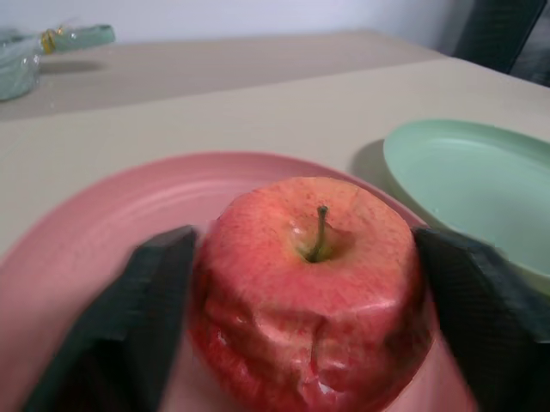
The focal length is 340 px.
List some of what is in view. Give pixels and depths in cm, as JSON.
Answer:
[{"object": "pink-red apple", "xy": [314, 283], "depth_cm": 8.0}]

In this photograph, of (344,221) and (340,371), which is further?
(344,221)

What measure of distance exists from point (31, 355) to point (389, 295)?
0.12 m

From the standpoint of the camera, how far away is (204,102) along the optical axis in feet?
1.07

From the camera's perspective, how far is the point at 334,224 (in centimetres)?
10.1

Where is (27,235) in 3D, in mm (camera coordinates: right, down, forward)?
(-109, 12, 147)

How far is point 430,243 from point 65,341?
86 millimetres

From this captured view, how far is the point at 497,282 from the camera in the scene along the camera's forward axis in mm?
66

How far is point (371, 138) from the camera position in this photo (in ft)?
0.99

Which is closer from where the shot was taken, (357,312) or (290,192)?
(357,312)

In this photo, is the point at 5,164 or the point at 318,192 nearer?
the point at 318,192

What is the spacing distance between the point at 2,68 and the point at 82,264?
0.863ft

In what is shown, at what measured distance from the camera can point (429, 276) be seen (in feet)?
0.29

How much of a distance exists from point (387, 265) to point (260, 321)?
36mm

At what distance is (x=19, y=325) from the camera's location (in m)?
0.12

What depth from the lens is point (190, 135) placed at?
0.27 metres

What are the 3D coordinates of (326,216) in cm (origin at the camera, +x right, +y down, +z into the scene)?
(1.6, 0.3, 10.3)

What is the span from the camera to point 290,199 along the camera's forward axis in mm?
108
